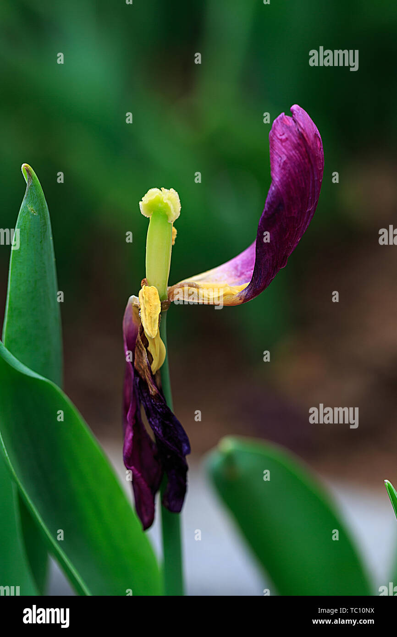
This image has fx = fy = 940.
width of the green flower stem at <168, 516> = 0.5 centimetres.
the yellow flower part at <152, 324> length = 2.3 centimetres.
camera-nearest of the green leaf at <286, 520> and the drooping purple petal at <136, 431> = The drooping purple petal.
the yellow flower part at <152, 324> z-depth = 23.9 centimetres.
true-size winner the drooping purple petal at <136, 431> vs the flower at <206, 289> = The flower.
estimated depth of the green flower stem at <168, 516> = 26.0 centimetres.
